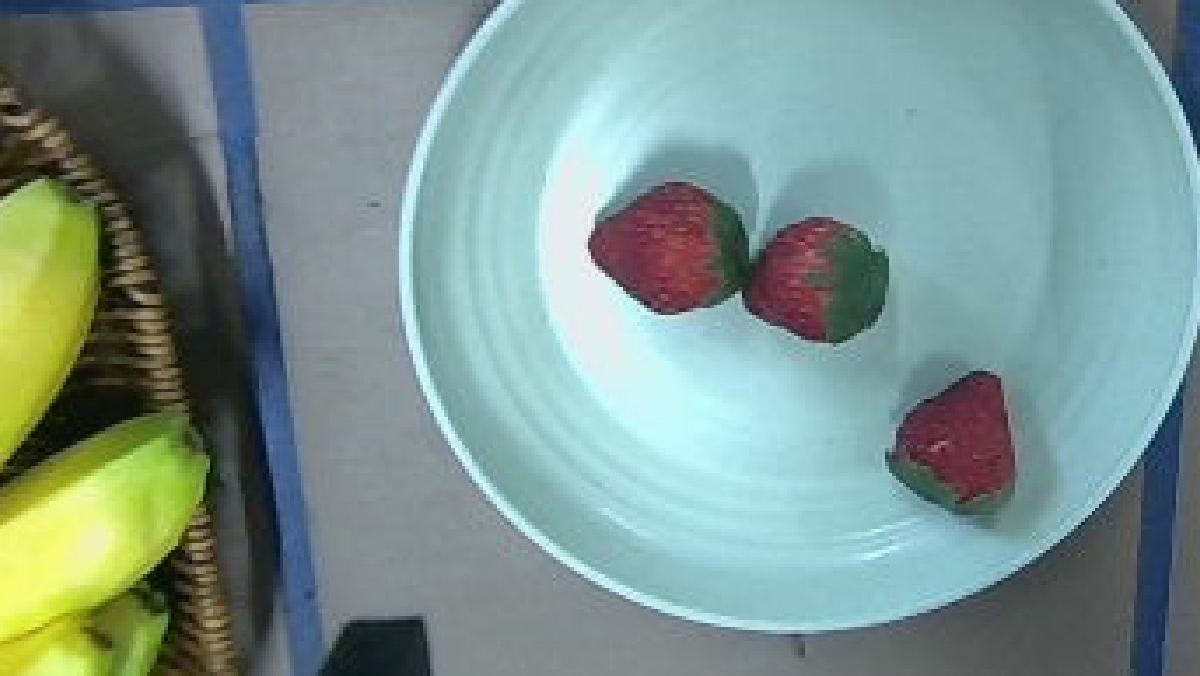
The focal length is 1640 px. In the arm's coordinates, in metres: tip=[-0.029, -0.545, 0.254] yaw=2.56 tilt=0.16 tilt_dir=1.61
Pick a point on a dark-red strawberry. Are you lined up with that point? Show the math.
Dark-red strawberry: at (673, 246)
Spot straight below the gripper: (777, 63)
Gap right in the image ≈ -0.027 m
Gap up in the image ≈ -0.037 m
Image right, in the arm's axes = (cos(yaw), sin(yaw)) = (cos(2.56), sin(2.56)) = (-0.836, 0.549)
Image up, in the arm's axes = (-sin(yaw), cos(yaw)) = (-0.549, -0.836)
Move = gap right × image right + gap up × image up = -0.027 × (-0.836, 0.549) + (-0.037) × (-0.549, -0.836) = (0.043, 0.016) m
Goal = tip + move = (-0.029, -0.545) + (0.043, 0.016) = (0.014, -0.529) m
Distance to move = √(0.043² + 0.016²) = 0.046 m
Lined up (within 0.02 m)? 0.046 ≥ 0.02, so no
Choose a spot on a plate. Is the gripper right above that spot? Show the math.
Plate: at (872, 54)
Spot straight below the gripper: (777, 63)
Gap right in the image ≈ 0.023 m
Gap up in the image ≈ 0.001 m
Image right, in the arm's axes = (cos(yaw), sin(yaw)) = (cos(2.56), sin(2.56)) = (-0.836, 0.549)
Image up, in the arm's axes = (-sin(yaw), cos(yaw)) = (-0.549, -0.836)
Move = gap right × image right + gap up × image up = 0.023 × (-0.836, 0.549) + 0.001 × (-0.549, -0.836) = (-0.020, 0.012) m
Goal = tip + move = (-0.029, -0.545) + (-0.020, 0.012) = (-0.049, -0.533) m
Distance to move = √((-0.020)² + 0.012²) = 0.023 m
Lined up (within 0.02 m)? 0.023 ≥ 0.02, so no
